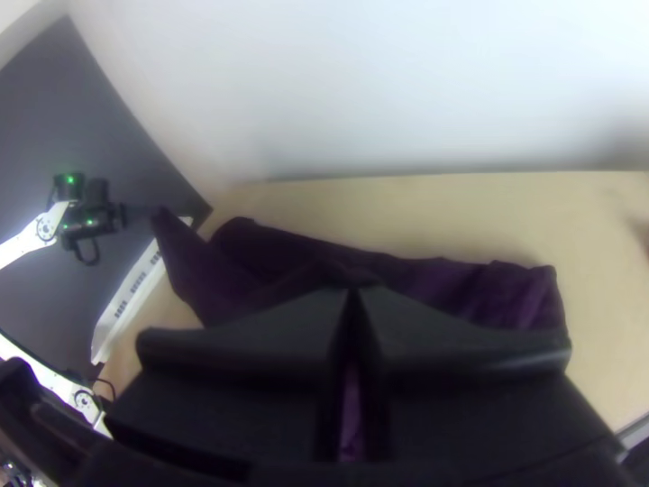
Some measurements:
Question: please estimate depth for the spot at pixel 281,203
(A) 650mm (B) 192mm (C) 354mm
Answer: A

Question: How far is it from the spot at pixel 117,64 over to the spot at pixel 116,142?
(A) 891mm (B) 1676mm (C) 473mm (D) 252mm
Answer: C

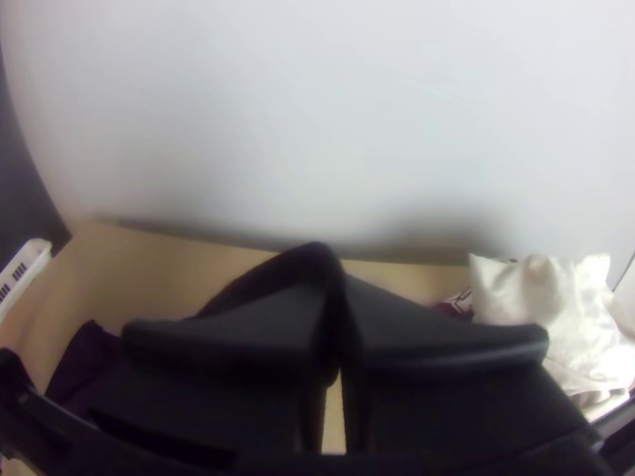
Question: please estimate depth for the spot at pixel 190,309
(A) 463mm (B) 231mm
Answer: A

Question: How far is it from the spot at pixel 384,85 over to the spot at pixel 502,16?
(A) 215mm (B) 114mm
Answer: A

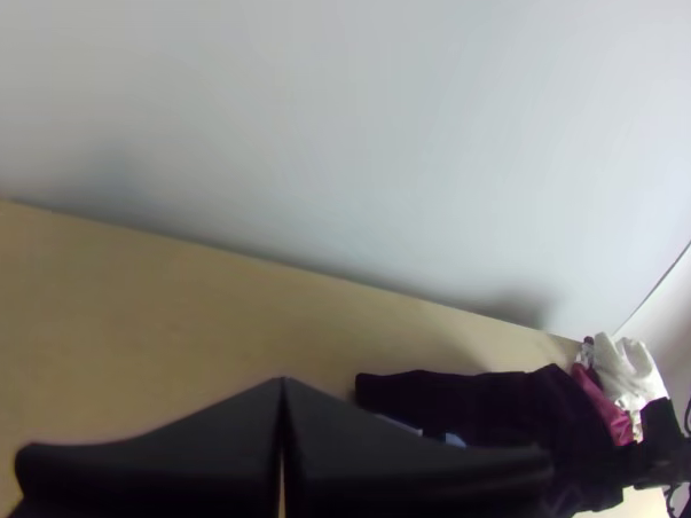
Question: please estimate depth for the spot at pixel 606,190
(A) 1032mm (B) 675mm (C) 441mm (D) 288mm
Answer: B

Question: How far is it from the spot at pixel 307,42 over to the spot at pixel 193,378?
(A) 406mm (B) 124mm (C) 734mm (D) 225mm
Answer: A

